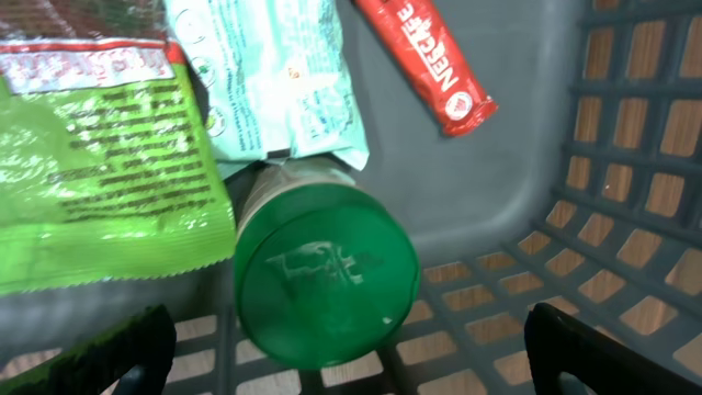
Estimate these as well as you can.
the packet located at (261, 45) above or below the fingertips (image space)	above
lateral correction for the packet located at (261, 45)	left
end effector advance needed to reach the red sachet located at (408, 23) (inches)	4.9
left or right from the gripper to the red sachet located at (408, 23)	right
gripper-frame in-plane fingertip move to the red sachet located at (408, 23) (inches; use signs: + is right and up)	1.1, 2.9
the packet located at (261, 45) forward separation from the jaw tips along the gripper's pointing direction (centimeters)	8.2
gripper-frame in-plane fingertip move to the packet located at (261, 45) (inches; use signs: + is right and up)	-1.4, 2.5
